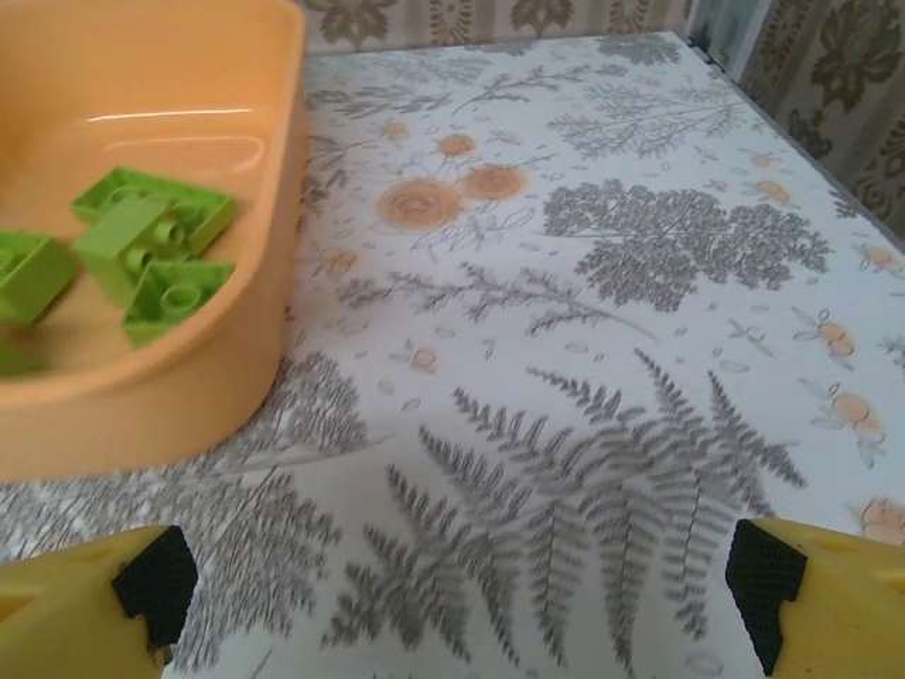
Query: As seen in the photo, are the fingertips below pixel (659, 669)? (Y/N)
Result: N
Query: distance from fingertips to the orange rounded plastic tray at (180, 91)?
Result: 30.5 cm
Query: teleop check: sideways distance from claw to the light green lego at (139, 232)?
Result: 11.8 cm to the left
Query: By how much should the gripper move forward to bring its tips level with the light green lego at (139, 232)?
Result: 13.2 cm
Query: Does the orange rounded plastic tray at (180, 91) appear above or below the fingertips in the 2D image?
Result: above
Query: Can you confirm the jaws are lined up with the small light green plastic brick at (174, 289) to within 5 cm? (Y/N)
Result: N
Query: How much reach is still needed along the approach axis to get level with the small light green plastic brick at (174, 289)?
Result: 11.7 cm
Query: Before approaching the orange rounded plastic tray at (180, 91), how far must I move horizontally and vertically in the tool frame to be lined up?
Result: 14.9 cm to the left, 6.8 cm up
